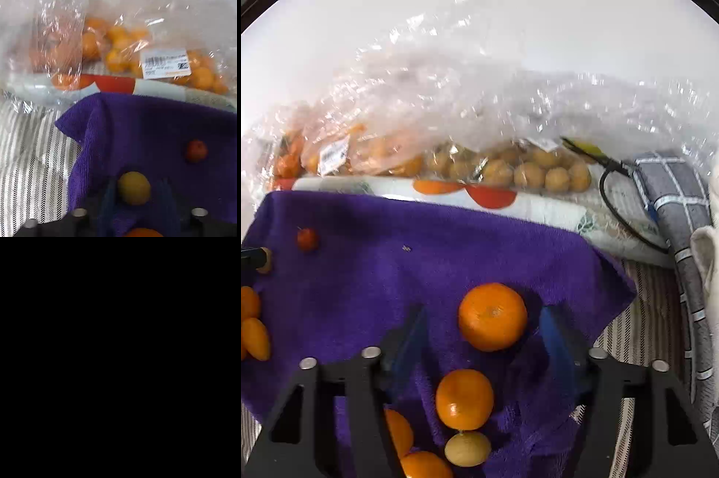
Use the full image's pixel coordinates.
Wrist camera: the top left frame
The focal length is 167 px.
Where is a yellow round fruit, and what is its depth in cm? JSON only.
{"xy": [134, 188], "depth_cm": 11.5}
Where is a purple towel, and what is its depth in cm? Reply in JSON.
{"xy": [223, 134], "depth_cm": 17.4}
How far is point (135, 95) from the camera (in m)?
0.142
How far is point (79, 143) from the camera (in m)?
0.137
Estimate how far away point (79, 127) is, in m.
0.127
